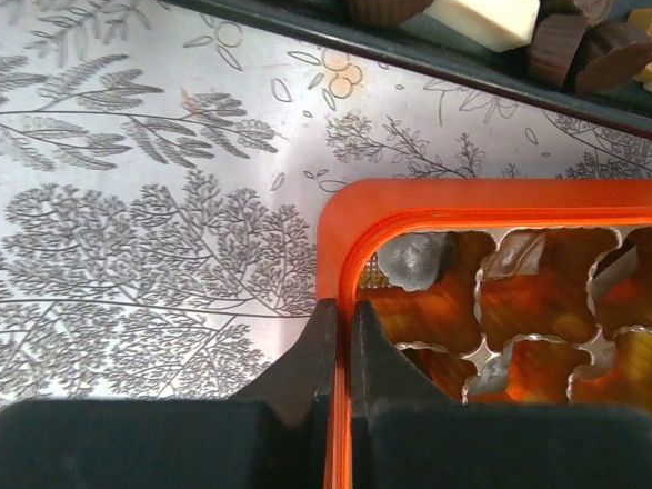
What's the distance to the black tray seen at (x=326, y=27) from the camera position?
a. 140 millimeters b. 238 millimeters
a

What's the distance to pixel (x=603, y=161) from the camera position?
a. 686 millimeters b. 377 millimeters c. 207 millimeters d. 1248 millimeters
c

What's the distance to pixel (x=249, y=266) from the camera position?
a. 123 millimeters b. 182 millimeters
b

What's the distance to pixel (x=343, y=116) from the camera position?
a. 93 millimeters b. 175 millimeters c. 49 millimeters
b

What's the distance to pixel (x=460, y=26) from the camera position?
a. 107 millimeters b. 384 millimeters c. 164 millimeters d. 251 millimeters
c

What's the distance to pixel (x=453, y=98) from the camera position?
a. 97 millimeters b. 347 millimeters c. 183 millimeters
c

